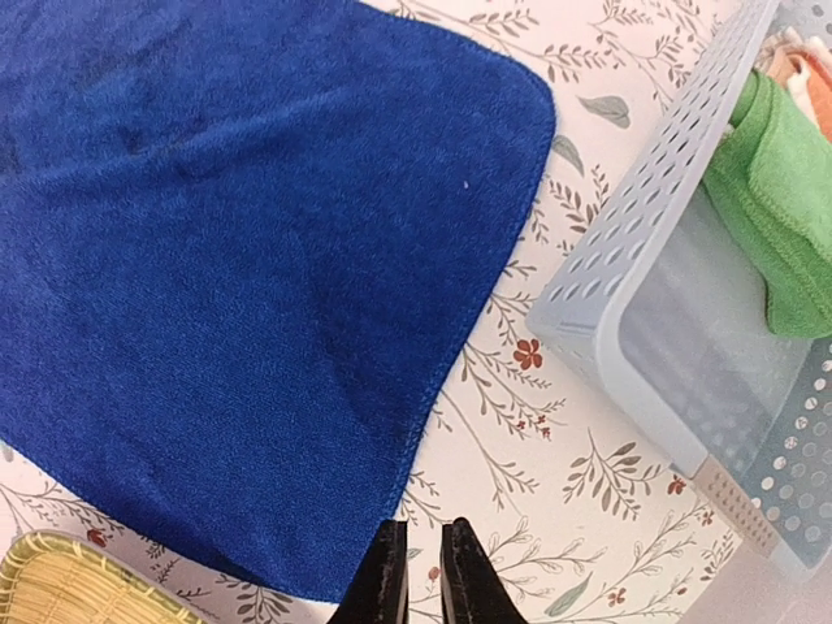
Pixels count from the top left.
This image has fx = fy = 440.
The TCP reaches the green cloth at (770, 172) after a tool-frame translation of 0.16 m to the right, 0.08 m up and 0.10 m forward.
In the photo, the blue towel at (267, 198) is found to the left of the gripper.
The range from the camera to the blue towel at (267, 198) is 0.18 m.
